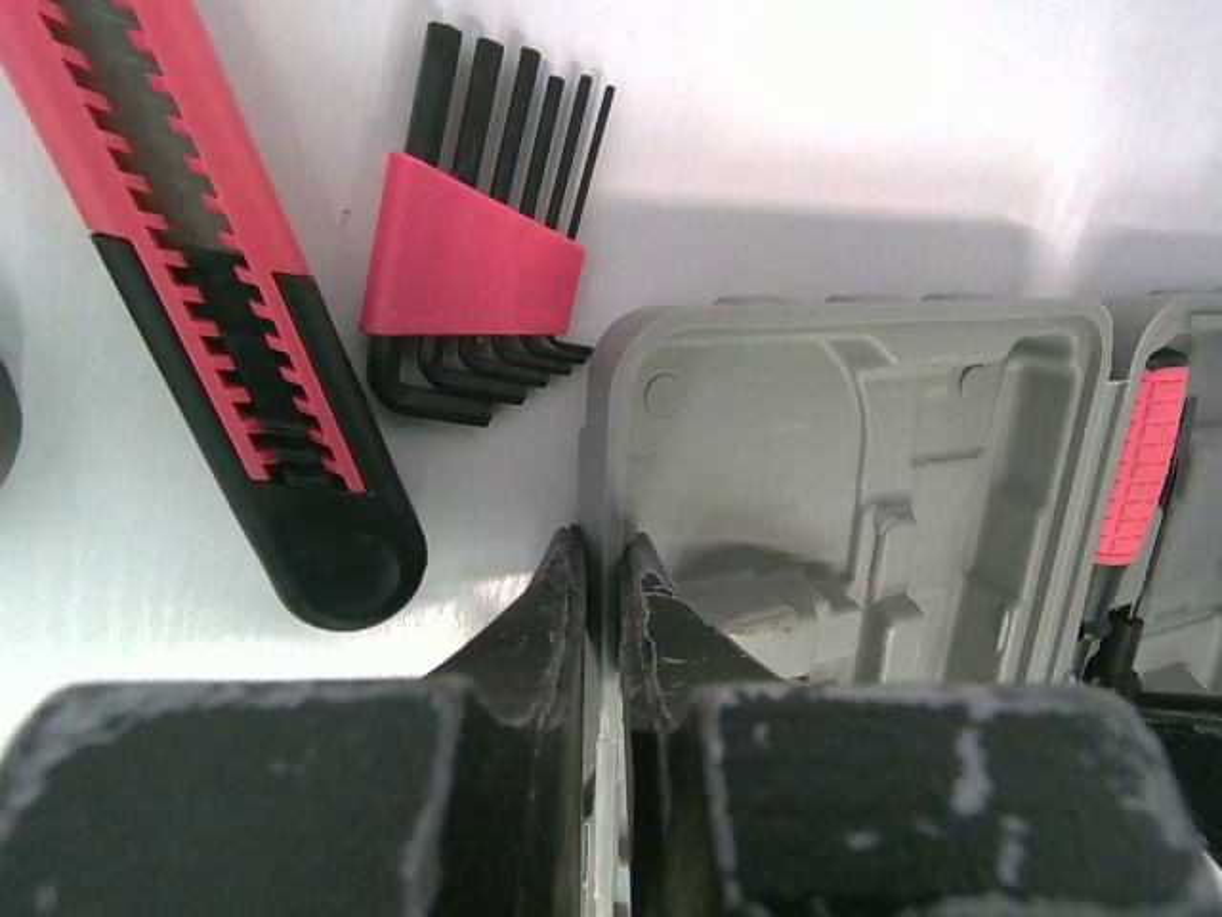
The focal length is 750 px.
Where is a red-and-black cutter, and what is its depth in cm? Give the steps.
Location: (121, 85)
Edge pixels: (143, 334), (302, 255)
Span in the image = √((302 - 143)² + (334 - 255)²) = 178 px
True span ≈ 2.4 cm
Distance from the camera = focal length · true span / span in the image = 750 · 2.4 / 178 = 10.1 cm
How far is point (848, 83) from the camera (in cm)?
14.7
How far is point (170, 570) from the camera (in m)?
0.123
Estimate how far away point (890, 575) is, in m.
0.177
